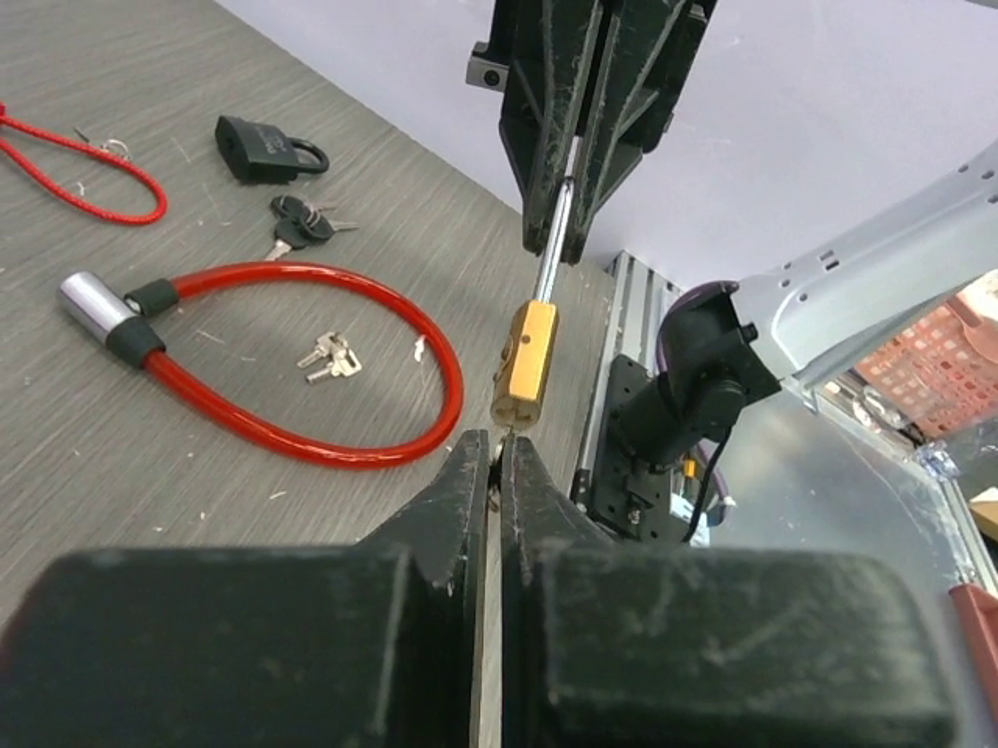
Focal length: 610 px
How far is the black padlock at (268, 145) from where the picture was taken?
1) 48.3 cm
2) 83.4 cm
1
